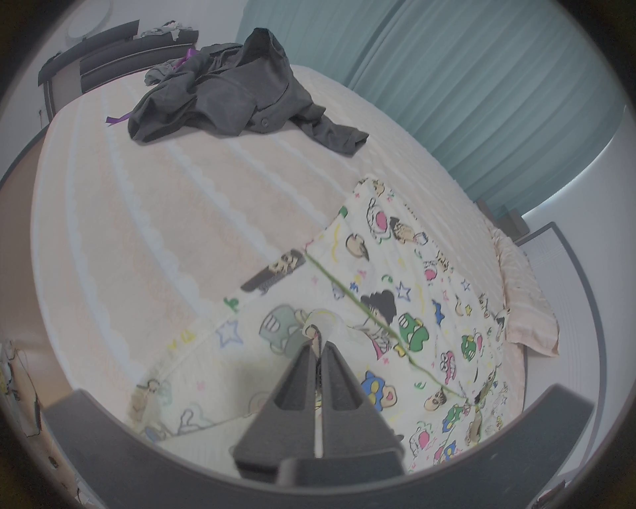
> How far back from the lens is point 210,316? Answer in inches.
~4.5 inches
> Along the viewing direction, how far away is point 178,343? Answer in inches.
~3.8 inches
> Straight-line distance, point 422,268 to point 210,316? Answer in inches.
~10.5 inches
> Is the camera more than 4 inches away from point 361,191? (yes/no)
yes
